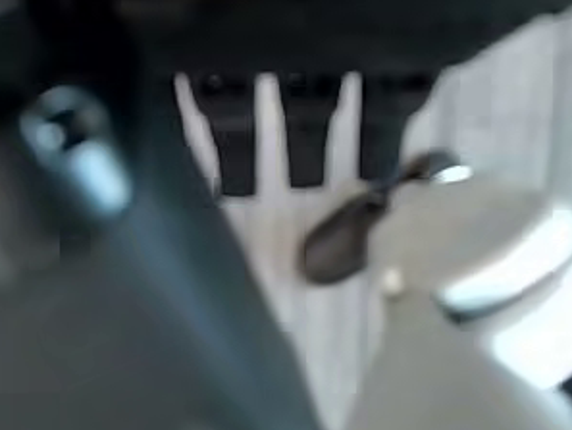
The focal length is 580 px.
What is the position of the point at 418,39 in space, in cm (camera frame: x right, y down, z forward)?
(1.7, -2.2, 7.3)

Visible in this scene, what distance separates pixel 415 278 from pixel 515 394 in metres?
0.09

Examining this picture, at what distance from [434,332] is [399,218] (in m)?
0.12

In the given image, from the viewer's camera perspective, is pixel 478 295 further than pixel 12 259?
Yes

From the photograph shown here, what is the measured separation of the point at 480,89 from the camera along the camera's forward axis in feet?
1.87

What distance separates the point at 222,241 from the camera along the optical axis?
0.08 meters

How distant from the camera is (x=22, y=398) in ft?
0.24

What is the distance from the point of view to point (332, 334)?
2.069ft

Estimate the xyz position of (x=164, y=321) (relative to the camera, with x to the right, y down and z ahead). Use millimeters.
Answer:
(-15, 13, 72)

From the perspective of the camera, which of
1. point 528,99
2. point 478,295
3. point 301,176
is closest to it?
point 301,176

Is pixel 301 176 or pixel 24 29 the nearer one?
pixel 24 29

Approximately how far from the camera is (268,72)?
0.269 ft

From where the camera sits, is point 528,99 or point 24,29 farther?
point 528,99

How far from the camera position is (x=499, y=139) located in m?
0.57

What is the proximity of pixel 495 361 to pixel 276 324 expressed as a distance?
124 millimetres

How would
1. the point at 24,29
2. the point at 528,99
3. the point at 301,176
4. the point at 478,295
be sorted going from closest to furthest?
the point at 24,29 → the point at 301,176 → the point at 478,295 → the point at 528,99

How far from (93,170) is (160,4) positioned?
0.02 metres

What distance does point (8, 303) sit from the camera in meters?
0.07

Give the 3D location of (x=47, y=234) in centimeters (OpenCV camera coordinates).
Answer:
(-2.6, 0.2, 6.4)

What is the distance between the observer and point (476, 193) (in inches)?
11.33

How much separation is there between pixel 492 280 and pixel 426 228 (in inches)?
2.44

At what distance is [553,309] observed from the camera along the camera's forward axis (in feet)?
0.74
